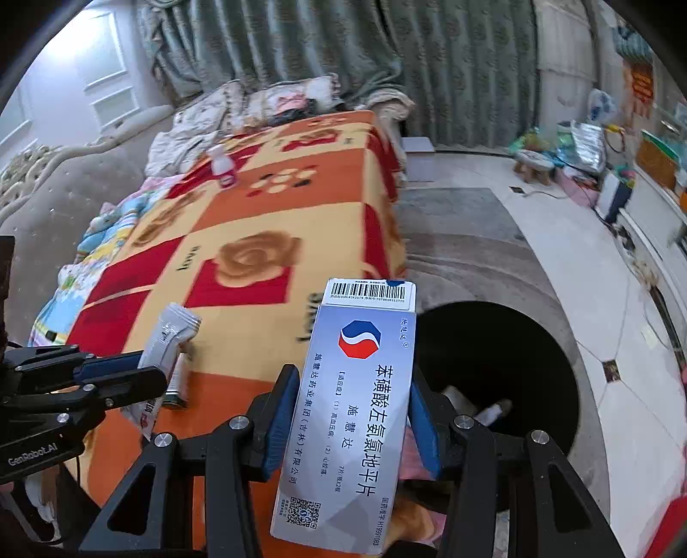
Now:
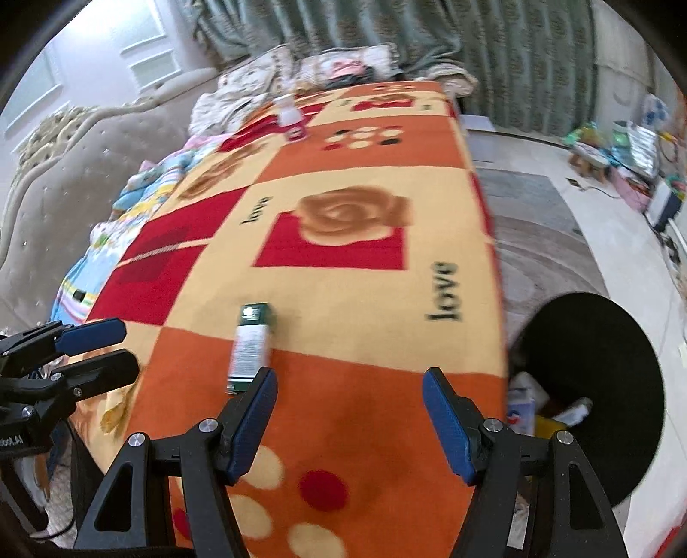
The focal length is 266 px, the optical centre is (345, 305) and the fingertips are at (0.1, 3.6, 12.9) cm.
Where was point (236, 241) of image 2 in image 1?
[172, 286]
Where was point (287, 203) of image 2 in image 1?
[211, 251]
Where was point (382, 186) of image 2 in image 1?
[285, 230]
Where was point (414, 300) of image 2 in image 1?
[288, 327]
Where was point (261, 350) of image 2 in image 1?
[181, 373]
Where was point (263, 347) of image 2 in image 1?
[183, 370]
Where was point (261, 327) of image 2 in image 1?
[180, 355]
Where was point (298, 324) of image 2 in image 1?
[208, 351]
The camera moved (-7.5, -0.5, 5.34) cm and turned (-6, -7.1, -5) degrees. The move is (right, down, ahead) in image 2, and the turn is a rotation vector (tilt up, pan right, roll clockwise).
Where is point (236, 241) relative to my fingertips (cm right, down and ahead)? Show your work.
Same point in image 1: (172, 286)
Lens distortion: too large to triangulate
Depth ≈ 29.9 cm
Right of the camera ≈ -13.3 cm
Down from the camera ≈ -7.9 cm
Offset = (right, down, depth) − fingertips = (-13.3, -7.9, 29.9) − (0.1, 3.6, 12.9) = (-13.4, -11.5, 17.0) cm
If I closed now, would that point be between the fingertips? no
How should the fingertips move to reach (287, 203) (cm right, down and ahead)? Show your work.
Same point in image 1: (211, 251)
Lens distortion: too large to triangulate
Depth ≈ 31.8 cm
Right of the camera ≈ -7.5 cm
Down from the camera ≈ -13.1 cm
Offset = (right, down, depth) − fingertips = (-7.5, -13.1, 31.8) − (0.1, 3.6, 12.9) = (-7.6, -16.7, 18.9) cm
If I closed now, would that point be between the fingertips? no
